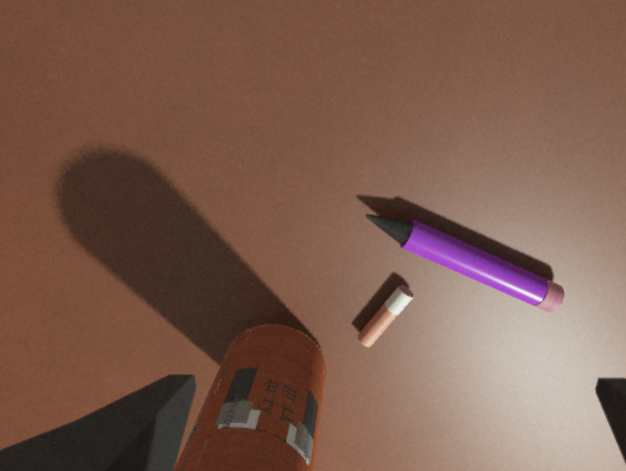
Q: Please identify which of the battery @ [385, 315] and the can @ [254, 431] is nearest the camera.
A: the can
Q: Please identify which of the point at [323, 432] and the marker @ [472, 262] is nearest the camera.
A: the marker @ [472, 262]
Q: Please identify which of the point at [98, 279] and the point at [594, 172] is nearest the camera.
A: the point at [594, 172]
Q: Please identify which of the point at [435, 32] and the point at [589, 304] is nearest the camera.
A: the point at [435, 32]
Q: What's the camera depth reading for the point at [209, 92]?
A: ~0.229 m
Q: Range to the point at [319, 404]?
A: ~0.256 m
